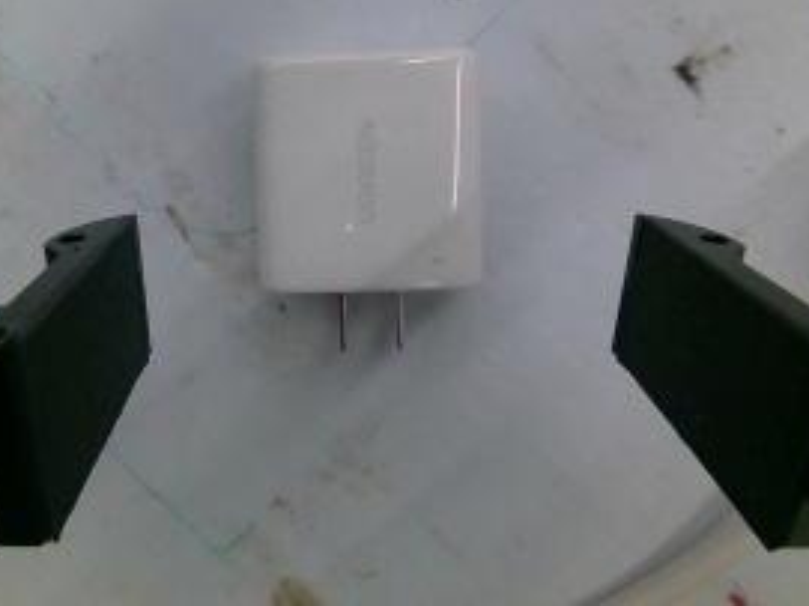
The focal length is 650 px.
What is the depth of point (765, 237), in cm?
15.2
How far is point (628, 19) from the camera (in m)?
0.15
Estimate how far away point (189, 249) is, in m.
0.16
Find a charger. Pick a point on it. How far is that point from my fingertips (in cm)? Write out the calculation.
Where the fingertips would meet: pixel (380, 290), depth ≈ 11.4 cm
Charger: pixel (365, 117), depth ≈ 13.1 cm
Ahead = object depth − fingertip depth = 13.1 − 11.4 = 1.7 cm
Right of the fingertips ≈ -0.2 cm
Down from the fingertips ≈ -3.4 cm
Straight-line distance = √(ahead² + right² + down²) = √(1.7² + (-0.2)² + (-3.4)²) = 3.8 cm
